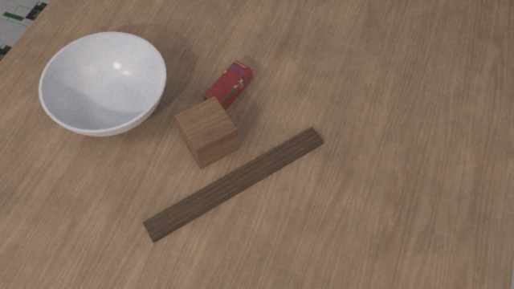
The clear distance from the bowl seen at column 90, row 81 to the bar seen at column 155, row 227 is 92 mm.
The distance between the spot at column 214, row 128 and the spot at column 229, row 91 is 71 mm.
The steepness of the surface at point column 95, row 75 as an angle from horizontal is 41 degrees.
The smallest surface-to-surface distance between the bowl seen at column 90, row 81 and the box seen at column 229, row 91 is 43 mm.
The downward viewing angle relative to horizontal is 61 degrees.
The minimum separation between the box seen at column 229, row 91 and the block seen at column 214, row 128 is 5 mm.
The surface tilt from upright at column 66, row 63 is 23 degrees.
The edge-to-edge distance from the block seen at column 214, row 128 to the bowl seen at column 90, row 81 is 25 mm.
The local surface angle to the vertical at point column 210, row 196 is 90 degrees.
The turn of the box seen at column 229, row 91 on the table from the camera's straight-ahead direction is 34 degrees.
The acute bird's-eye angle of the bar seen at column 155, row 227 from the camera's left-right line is 33 degrees.
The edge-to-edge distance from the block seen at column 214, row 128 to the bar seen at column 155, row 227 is 21 mm.
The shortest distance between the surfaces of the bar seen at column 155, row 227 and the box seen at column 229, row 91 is 70 mm.
